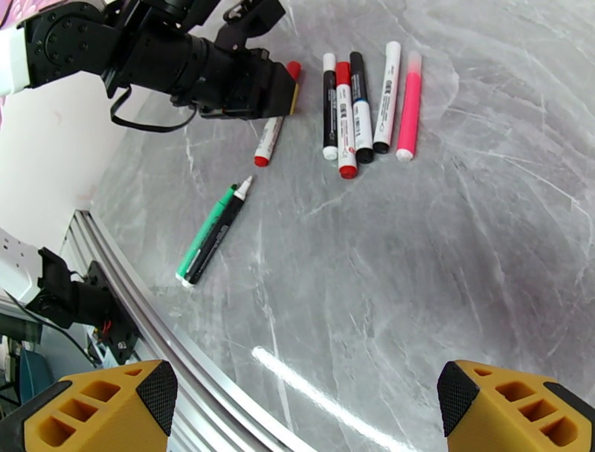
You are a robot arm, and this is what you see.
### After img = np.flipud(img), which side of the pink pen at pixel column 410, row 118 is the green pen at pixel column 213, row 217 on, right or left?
left

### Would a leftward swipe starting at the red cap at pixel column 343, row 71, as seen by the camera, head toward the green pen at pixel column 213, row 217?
yes

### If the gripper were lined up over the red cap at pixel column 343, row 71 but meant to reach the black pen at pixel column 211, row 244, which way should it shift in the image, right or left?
left

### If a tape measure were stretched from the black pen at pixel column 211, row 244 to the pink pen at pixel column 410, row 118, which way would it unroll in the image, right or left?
right

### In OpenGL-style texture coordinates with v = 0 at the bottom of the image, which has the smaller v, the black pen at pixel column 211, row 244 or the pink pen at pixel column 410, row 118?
the black pen

